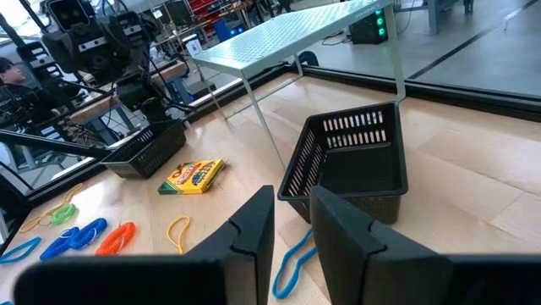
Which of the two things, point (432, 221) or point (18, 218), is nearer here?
point (432, 221)

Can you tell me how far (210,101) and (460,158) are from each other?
600 mm

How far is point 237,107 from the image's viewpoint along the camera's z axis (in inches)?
26.87

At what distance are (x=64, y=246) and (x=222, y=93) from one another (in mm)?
494

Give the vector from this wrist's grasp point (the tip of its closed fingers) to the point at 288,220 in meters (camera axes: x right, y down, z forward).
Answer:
(0.011, 0.058, 0.196)

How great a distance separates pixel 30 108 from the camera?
173.3 centimetres

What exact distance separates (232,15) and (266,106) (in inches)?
160.83

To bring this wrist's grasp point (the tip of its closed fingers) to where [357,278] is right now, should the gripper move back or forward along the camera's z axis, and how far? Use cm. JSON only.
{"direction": "back", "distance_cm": 4.3}

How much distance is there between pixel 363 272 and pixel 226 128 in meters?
0.548

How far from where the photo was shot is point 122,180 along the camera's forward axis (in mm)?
568

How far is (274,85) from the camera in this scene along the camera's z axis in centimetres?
70.3

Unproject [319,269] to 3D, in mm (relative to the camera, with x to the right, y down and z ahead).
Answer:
(45, 104, 242)

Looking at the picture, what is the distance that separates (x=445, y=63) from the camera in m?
2.286

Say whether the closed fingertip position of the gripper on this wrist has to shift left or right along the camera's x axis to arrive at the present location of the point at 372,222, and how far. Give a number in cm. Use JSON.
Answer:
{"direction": "right", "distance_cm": 1.7}

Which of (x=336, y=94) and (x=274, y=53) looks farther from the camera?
(x=336, y=94)

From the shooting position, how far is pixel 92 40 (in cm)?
43.9

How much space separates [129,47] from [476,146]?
1.689 ft

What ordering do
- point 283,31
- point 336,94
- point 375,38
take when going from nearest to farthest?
point 283,31 < point 336,94 < point 375,38

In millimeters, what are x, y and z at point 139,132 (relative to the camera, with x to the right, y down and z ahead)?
(-296, -43, 624)

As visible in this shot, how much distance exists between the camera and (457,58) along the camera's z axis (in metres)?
2.298

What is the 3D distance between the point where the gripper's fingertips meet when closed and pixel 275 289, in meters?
0.167

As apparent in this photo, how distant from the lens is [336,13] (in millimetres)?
365

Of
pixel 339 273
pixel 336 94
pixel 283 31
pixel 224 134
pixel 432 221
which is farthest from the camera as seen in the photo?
pixel 224 134

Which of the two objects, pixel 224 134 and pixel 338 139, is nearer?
pixel 338 139

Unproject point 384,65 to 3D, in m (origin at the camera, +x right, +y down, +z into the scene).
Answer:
(1.096, -0.817, 2.607)

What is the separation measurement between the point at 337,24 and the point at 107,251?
0.426m

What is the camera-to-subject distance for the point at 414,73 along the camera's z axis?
7.734 feet
